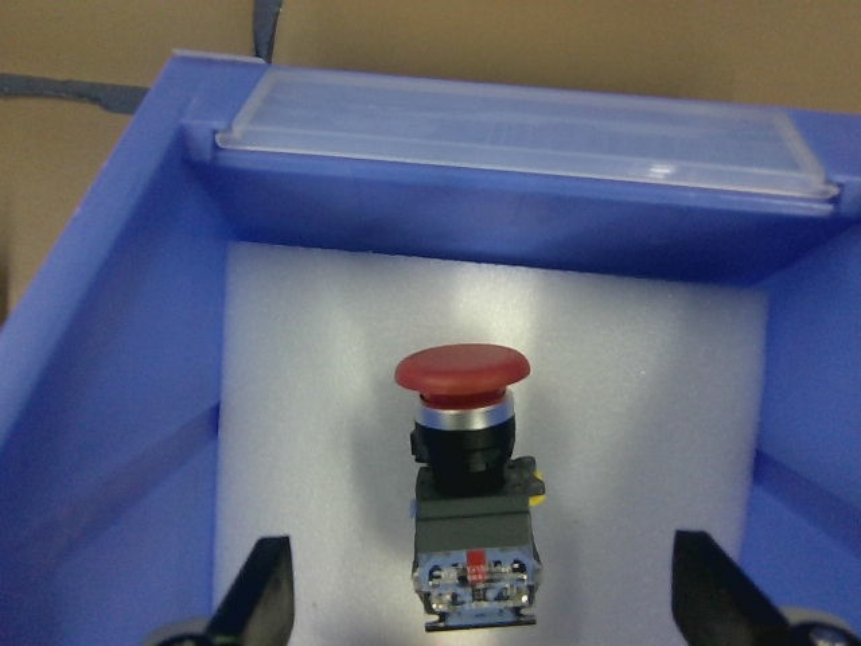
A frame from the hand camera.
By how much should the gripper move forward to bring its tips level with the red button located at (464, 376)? 14 millimeters
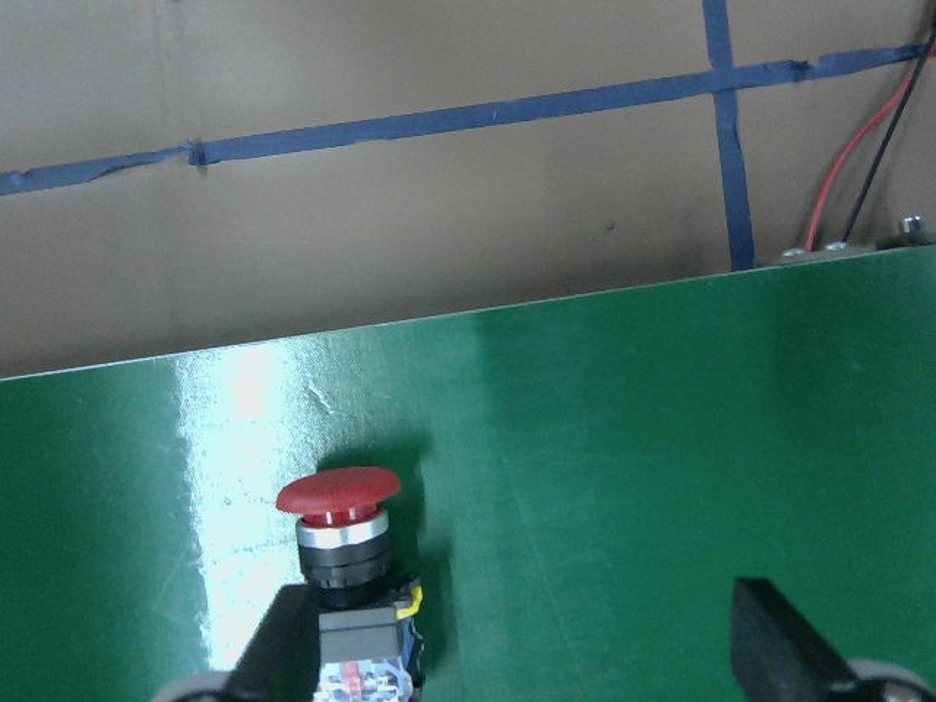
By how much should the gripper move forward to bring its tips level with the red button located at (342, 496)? 62 millimeters
